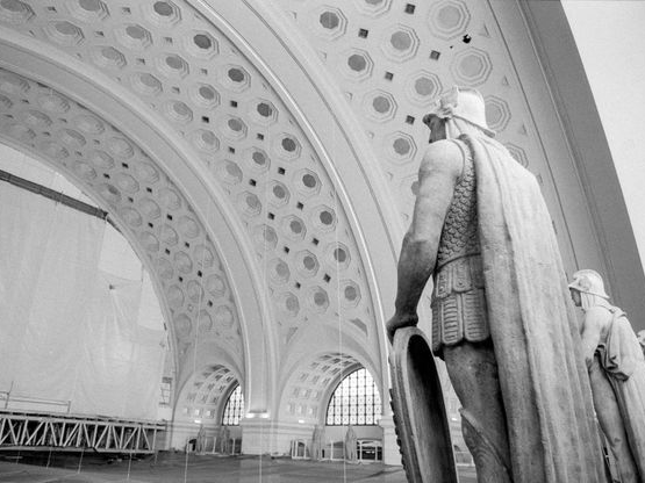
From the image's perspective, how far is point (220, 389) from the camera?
668 inches

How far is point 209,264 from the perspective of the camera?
12915 millimetres

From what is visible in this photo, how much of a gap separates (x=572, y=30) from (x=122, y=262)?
50.2ft

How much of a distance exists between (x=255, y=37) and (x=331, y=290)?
5.40 metres

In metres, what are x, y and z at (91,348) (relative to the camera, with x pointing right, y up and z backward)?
(-7.09, -3.30, -15.30)

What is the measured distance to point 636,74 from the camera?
5.49 metres

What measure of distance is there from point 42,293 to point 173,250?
13.7 ft

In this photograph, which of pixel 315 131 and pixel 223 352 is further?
pixel 223 352

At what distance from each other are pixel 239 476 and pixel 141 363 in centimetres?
1023

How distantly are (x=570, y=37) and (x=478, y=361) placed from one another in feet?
17.2

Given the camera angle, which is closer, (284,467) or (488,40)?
(488,40)

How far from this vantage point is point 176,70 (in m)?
9.99

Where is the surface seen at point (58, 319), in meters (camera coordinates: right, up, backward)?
(-7.72, -2.30, -14.60)

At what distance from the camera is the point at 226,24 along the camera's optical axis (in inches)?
344

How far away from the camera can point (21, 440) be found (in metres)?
12.9

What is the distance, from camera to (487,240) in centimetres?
187

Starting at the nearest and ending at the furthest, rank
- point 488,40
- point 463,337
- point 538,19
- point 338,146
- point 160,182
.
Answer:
point 463,337, point 538,19, point 488,40, point 338,146, point 160,182

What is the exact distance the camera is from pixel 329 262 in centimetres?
1081

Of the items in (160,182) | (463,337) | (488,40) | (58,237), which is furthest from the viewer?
(58,237)

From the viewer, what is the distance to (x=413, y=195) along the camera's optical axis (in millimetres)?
9049

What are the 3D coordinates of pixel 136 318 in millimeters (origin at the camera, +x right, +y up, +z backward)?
(-6222, -2586, -16716)

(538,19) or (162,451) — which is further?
(162,451)

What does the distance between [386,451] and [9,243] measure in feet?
37.9
